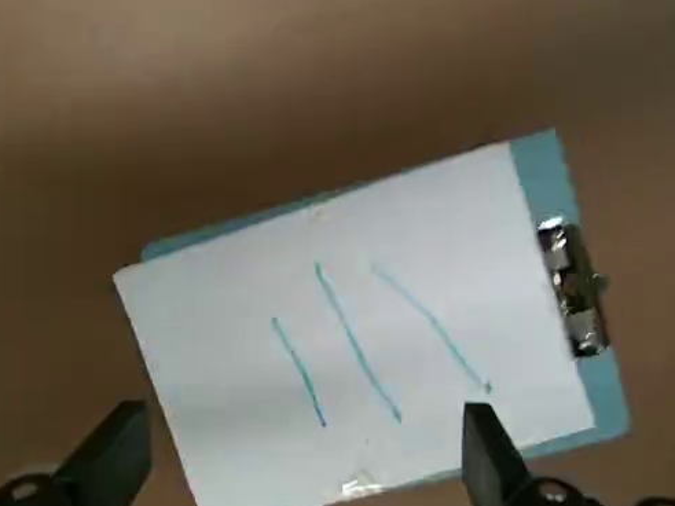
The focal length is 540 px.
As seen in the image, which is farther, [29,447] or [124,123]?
[29,447]

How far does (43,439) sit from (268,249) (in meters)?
0.233

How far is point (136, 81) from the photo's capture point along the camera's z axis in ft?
1.260

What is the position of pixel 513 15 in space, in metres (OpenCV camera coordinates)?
(0.121, -0.164, 0.361)

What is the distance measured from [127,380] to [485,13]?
1.225 ft

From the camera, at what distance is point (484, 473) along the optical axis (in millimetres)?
118

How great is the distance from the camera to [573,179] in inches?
14.49

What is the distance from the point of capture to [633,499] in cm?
38.5

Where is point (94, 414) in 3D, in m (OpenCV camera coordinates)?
(-0.186, 0.124, 0.410)

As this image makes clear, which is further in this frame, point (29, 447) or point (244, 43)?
point (29, 447)

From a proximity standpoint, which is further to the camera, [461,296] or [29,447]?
[29,447]

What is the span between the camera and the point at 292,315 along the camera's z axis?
1.284 ft

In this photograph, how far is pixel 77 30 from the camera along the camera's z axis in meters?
0.383

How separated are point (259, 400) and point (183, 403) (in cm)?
5.8

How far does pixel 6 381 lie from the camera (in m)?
0.413

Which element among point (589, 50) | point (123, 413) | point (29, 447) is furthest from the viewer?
point (29, 447)

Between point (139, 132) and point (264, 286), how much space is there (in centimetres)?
14.5

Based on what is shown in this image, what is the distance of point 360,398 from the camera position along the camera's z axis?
1.289 ft

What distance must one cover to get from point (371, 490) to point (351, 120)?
27.1 cm

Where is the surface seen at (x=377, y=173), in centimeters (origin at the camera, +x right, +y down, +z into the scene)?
(2.8, -5.6, 37.8)

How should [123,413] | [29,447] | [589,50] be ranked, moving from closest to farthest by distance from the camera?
[123,413]
[589,50]
[29,447]

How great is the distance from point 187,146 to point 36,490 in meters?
0.317

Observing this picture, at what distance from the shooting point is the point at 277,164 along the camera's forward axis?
38.2cm
